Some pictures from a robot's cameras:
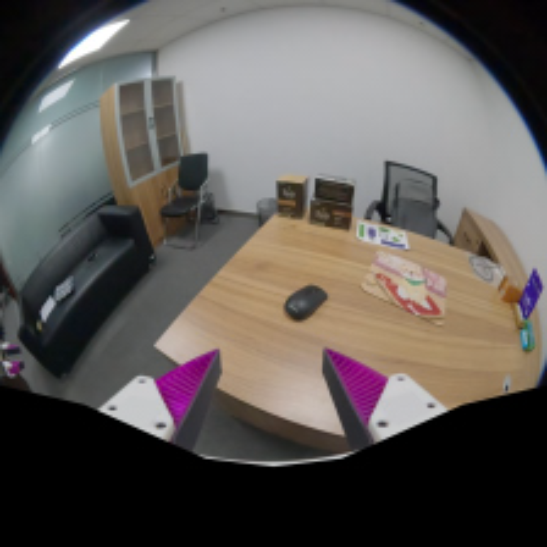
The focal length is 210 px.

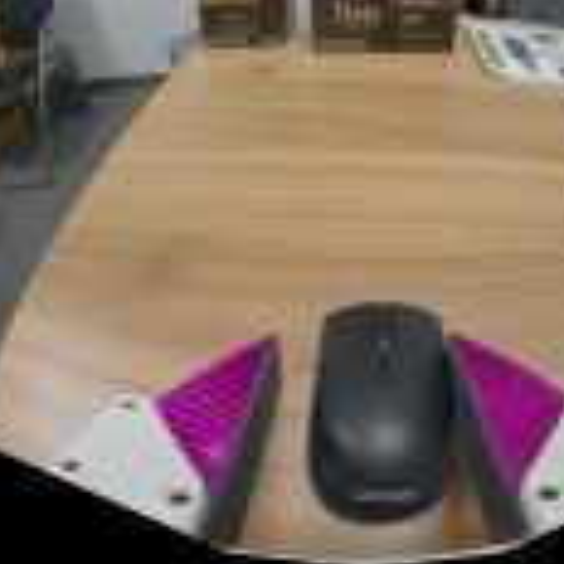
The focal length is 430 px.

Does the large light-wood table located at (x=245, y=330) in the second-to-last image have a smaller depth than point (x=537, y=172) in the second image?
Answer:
No.
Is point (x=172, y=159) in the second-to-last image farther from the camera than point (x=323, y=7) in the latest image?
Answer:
Yes.
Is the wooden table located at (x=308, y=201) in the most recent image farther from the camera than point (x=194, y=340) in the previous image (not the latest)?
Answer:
No.
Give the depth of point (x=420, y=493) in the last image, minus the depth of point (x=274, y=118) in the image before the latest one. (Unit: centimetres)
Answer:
-141.0cm.
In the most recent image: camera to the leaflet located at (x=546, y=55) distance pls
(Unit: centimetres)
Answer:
~34.9cm.
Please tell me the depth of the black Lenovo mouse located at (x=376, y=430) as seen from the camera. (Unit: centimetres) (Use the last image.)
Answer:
~13.2cm.
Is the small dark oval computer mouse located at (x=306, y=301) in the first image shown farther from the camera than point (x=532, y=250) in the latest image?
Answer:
Yes.
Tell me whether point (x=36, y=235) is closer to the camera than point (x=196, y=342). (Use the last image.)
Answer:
No.
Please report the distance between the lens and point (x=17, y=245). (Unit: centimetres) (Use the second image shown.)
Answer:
~134.4cm.
